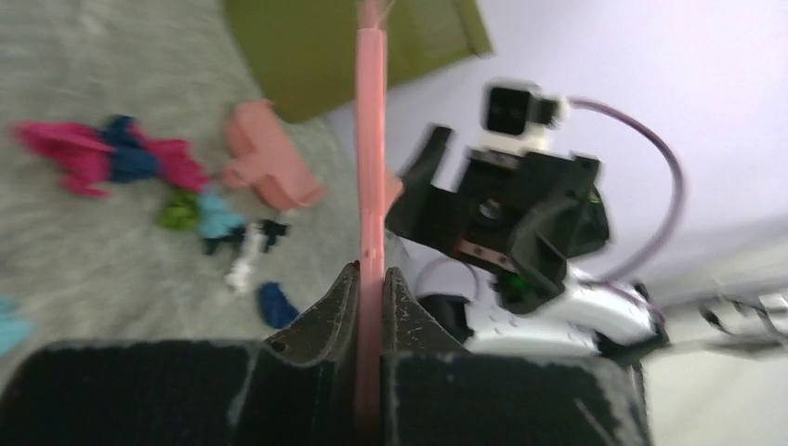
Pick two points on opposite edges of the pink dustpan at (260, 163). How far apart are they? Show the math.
Physical size ~ 12.1 cm
Opposite edges: (231, 117), (289, 209)
Apparent size = sqrt((289 - 231)**2 + (209 - 117)**2) = 109 px
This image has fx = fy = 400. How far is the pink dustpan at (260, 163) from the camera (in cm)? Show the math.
Depth = focal length * physical size / apparent size = 400 * 12.1 / 109 = 44.4 cm
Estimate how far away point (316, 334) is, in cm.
8.4
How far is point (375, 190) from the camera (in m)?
0.13
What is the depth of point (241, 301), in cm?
39.1
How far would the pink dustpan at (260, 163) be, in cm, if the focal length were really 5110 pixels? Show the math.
Depth = focal length * physical size / apparent size = 5110 * 12.1 / 109 = 567.3 cm
